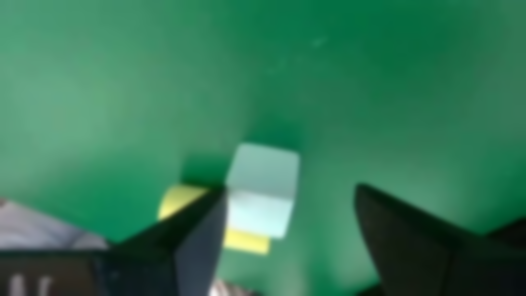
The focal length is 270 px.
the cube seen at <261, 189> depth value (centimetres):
11.4
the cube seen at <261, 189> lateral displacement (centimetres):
left 1.2
